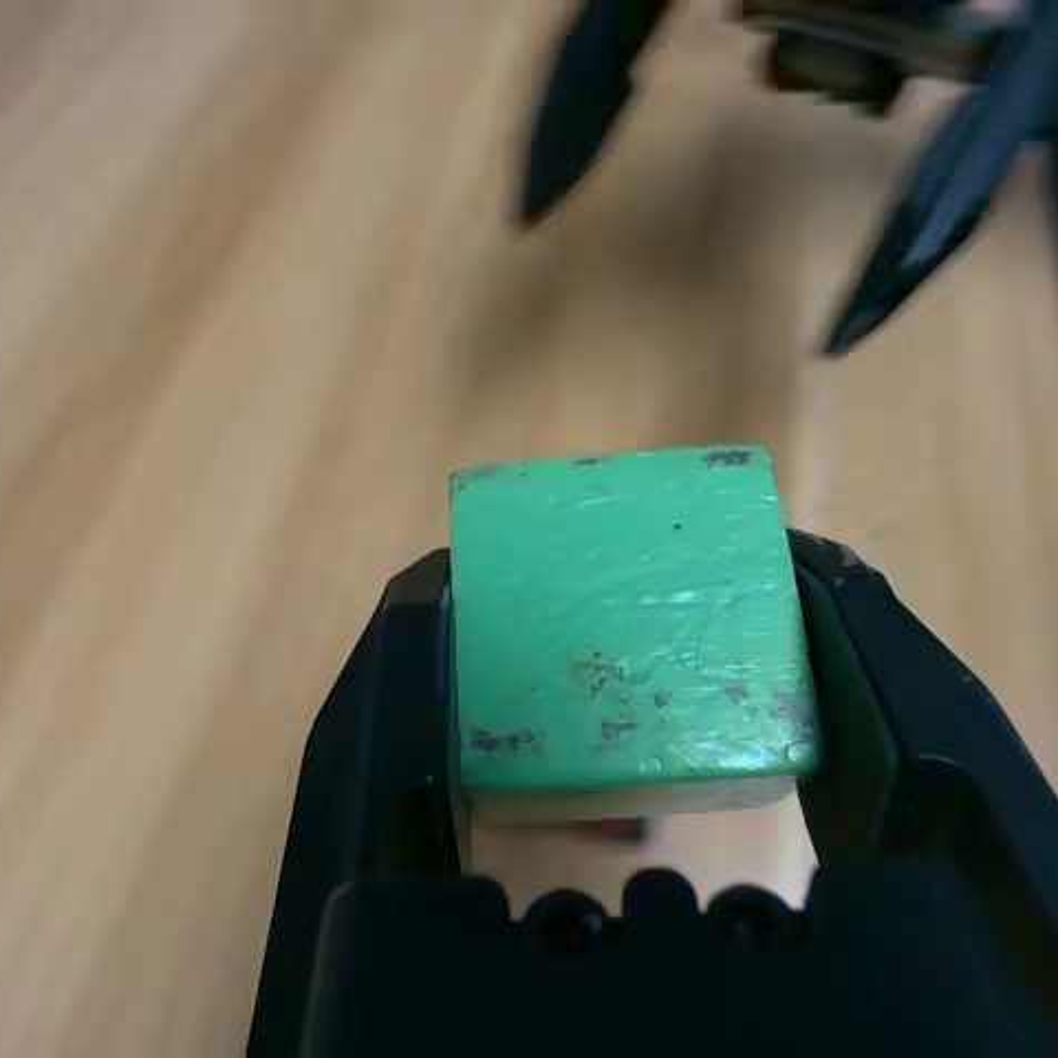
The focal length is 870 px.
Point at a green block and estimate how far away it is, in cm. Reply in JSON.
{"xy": [635, 666], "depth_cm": 10.4}
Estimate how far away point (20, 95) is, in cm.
40.5
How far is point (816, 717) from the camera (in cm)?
9.9
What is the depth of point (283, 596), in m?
0.265
